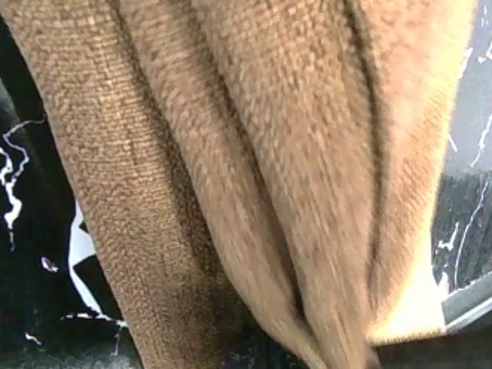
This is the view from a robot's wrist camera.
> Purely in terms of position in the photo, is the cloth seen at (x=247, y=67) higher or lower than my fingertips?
higher
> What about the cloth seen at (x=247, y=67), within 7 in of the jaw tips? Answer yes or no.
yes
